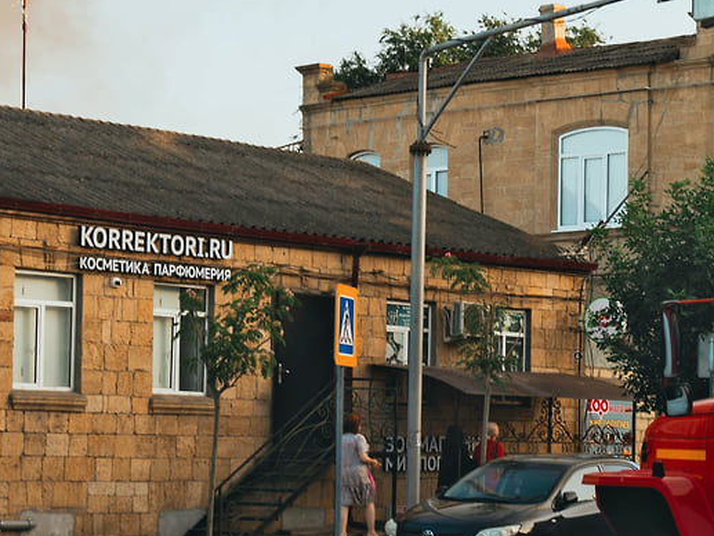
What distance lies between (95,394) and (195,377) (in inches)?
79.2

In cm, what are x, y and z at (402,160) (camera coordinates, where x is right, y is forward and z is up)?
(109, 4064, 254)

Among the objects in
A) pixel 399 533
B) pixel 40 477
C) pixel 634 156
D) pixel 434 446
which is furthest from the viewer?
pixel 634 156

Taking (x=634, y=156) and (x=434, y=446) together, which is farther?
(x=634, y=156)

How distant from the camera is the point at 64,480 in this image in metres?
23.5

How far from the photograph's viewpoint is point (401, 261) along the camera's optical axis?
92.9 feet

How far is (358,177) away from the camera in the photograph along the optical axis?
34.1m

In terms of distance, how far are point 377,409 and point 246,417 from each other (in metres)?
2.57

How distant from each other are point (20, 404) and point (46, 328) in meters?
1.27

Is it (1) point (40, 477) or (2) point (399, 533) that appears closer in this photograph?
(2) point (399, 533)

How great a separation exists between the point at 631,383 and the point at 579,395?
3.98 feet

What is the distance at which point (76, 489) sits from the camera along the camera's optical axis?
23.6m

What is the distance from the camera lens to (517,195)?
1482 inches

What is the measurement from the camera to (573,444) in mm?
31082

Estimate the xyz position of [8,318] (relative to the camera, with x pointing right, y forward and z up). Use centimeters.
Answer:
(-466, 2318, -68)

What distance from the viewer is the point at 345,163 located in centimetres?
3509

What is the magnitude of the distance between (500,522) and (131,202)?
8.71 meters

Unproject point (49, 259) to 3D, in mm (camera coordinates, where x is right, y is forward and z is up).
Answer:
(-4205, 23620, 119)

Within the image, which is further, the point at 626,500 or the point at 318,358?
the point at 318,358

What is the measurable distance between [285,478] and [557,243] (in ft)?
41.8

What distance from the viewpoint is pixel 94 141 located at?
1140 inches

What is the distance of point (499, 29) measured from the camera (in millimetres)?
20210

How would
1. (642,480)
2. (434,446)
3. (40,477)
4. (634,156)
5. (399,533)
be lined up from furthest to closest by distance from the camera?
(634,156), (434,446), (40,477), (399,533), (642,480)
